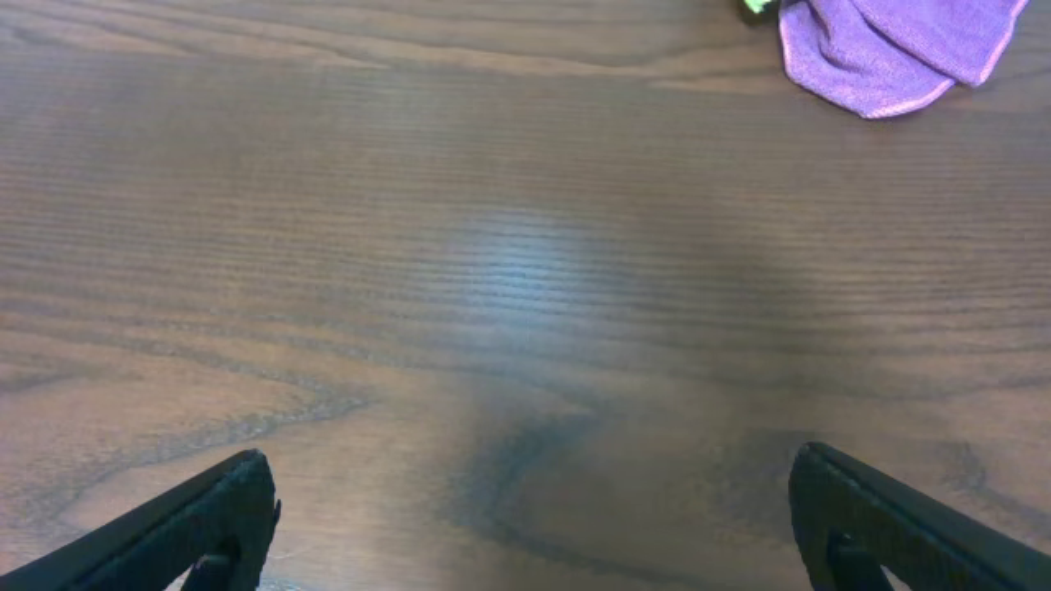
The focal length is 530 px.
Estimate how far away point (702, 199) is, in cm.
24.1
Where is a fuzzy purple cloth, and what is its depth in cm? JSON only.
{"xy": [877, 54], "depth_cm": 27.0}
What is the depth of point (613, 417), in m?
0.190
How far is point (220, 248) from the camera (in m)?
0.222
